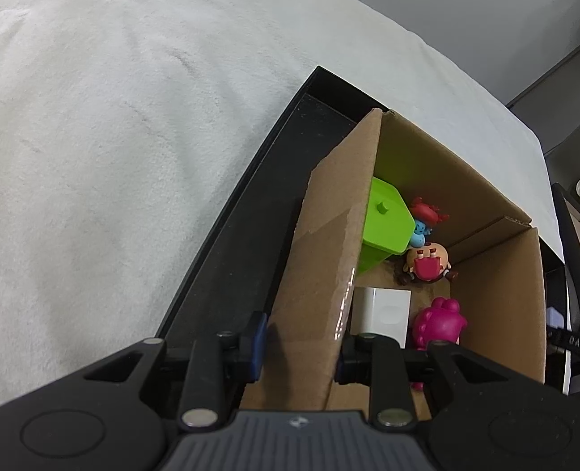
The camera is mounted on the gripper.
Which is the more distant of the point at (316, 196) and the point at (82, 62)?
The point at (82, 62).
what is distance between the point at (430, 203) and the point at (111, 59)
Roughly 276 millimeters.
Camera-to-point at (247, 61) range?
Roughly 284 millimeters.
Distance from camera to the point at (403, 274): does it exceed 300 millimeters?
No.
